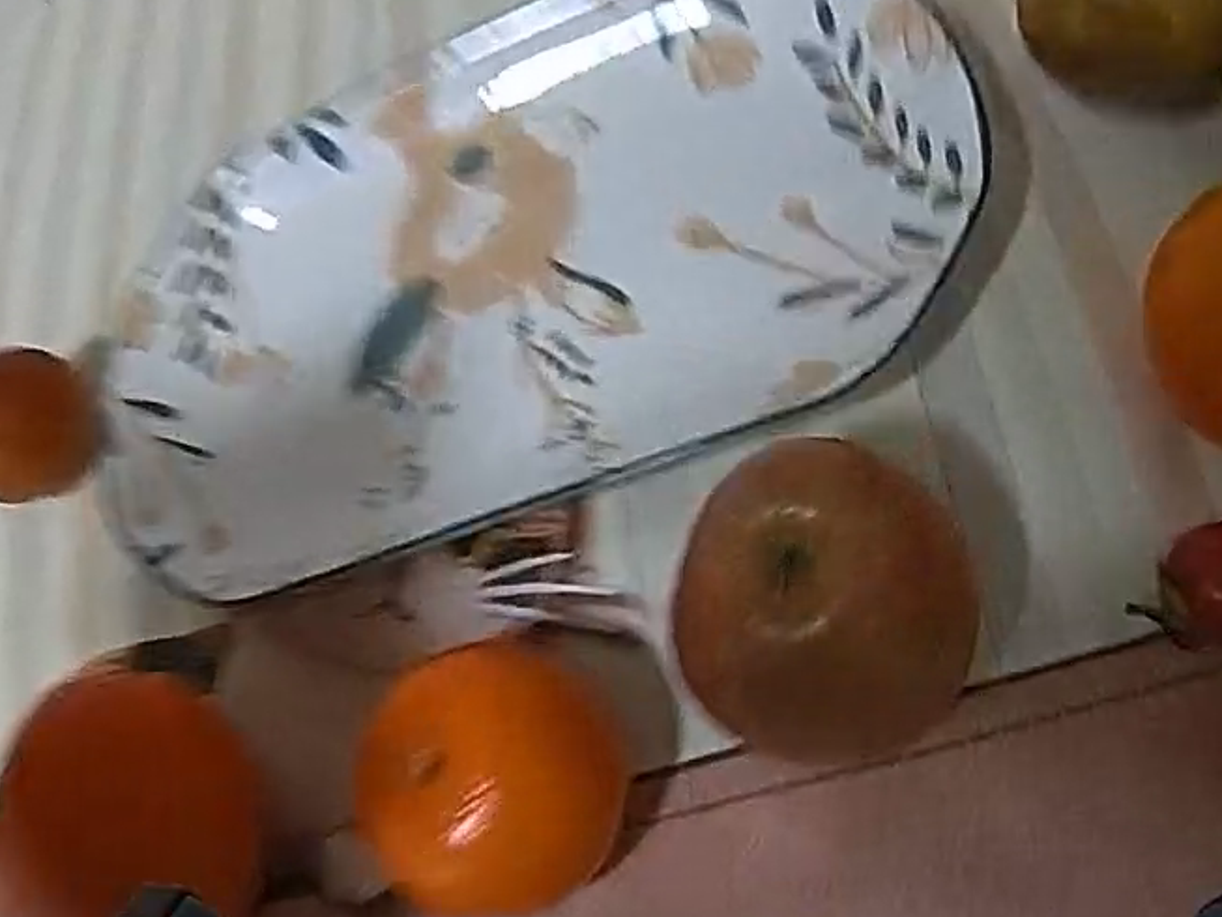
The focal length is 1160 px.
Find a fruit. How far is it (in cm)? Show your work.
Position in the image: (829, 599)
Opposite edges: (787, 756), (870, 451)
Size in the image = sqrt((870 - 787)^2 + (756 - 451)^2) = 316 px
True size: about 6.1 cm
Distance from the camera = focal length * true size / size in the image = 1160 * 6.1 / 316 = 22.4 cm
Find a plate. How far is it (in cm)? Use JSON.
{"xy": [665, 203], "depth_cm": 30.5}
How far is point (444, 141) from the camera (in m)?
0.333
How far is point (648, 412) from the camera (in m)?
0.285
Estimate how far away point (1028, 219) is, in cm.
27.6
